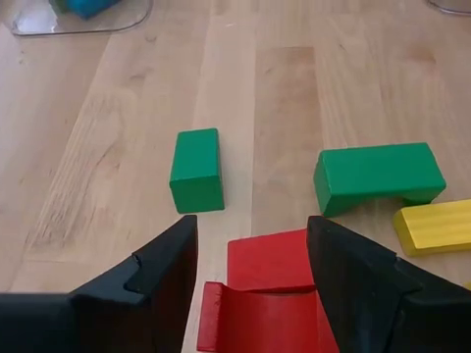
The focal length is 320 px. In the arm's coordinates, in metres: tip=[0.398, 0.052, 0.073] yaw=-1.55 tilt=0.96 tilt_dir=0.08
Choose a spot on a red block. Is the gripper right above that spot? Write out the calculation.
Red block: pixel (270, 293)
Going straight down, the gripper lands at: (255, 289)
Offset right in the picture: about 0.007 m
Offset up in the picture: about -0.002 m
Picture right, in the arm's axes = (cos(yaw), sin(yaw)) = (cos(-1.55), sin(-1.55)) = (0.021, -1.000)
Picture up, in the arm's axes = (-sin(yaw), cos(yaw)) = (1.000, 0.021)
Move = offset right * picture right + offset up * picture up = 0.007 * (0.021, -1.000) + (-0.002) * (1.000, 0.021) = (-0.002, -0.007) m
Goal = tip + move = (0.398, 0.052) + (-0.002, -0.007) = (0.396, 0.045) m
Length of the move = sqrt((-0.002)^2 + (-0.007)^2) = 0.007 m
Lined up (within 0.02 m)? 0.007 < 0.02, so yes
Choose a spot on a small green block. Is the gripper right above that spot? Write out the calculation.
Small green block: pixel (197, 170)
Going straight down, the gripper lands at: (255, 289)
Offset right in the picture: about -0.031 m
Offset up in the picture: about 0.066 m
Picture right, in the arm's axes = (cos(yaw), sin(yaw)) = (cos(-1.55), sin(-1.55)) = (0.021, -1.000)
Picture up, in the arm's axes = (-sin(yaw), cos(yaw)) = (1.000, 0.021)
Move = offset right * picture right + offset up * picture up = -0.031 * (0.021, -1.000) + 0.066 * (1.000, 0.021) = (0.065, 0.032) m
Goal = tip + move = (0.398, 0.052) + (0.065, 0.032) = (0.463, 0.084) m
Length of the move = sqrt(0.065^2 + 0.032^2) = 0.072 m
Lined up (within 0.02 m)? 0.072 >= 0.02, so no
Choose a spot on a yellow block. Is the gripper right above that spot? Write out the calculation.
Yellow block: pixel (467, 221)
Going straight down, the gripper lands at: (255, 289)
Offset right in the picture: about 0.114 m
Offset up in the picture: about 0.030 m
Picture right, in the arm's axes = (cos(yaw), sin(yaw)) = (cos(-1.55), sin(-1.55)) = (0.021, -1.000)
Picture up, in the arm's axes = (-sin(yaw), cos(yaw)) = (1.000, 0.021)
Move = offset right * picture right + offset up * picture up = 0.114 * (0.021, -1.000) + 0.030 * (1.000, 0.021) = (0.032, -0.113) m
Goal = tip + move = (0.398, 0.052) + (0.032, -0.113) = (0.430, -0.061) m
Length of the move = sqrt(0.032^2 + (-0.113)^2) = 0.117 m
Lined up (within 0.02 m)? 0.117 >= 0.02, so no
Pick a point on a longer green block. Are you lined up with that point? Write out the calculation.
Longer green block: pixel (379, 176)
Going straight down, the gripper lands at: (255, 289)
Offset right in the picture: about 0.069 m
Offset up in the picture: about 0.051 m
Picture right, in the arm's axes = (cos(yaw), sin(yaw)) = (cos(-1.55), sin(-1.55)) = (0.021, -1.000)
Picture up, in the arm's axes = (-sin(yaw), cos(yaw)) = (1.000, 0.021)
Move = offset right * picture right + offset up * picture up = 0.069 * (0.021, -1.000) + 0.051 * (1.000, 0.021) = (0.052, -0.068) m
Goal = tip + move = (0.398, 0.052) + (0.052, -0.068) = (0.450, -0.016) m
Length of the move = sqrt(0.052^2 + (-0.068)^2) = 0.086 m
Lined up (within 0.02 m)? 0.086 >= 0.02, so no
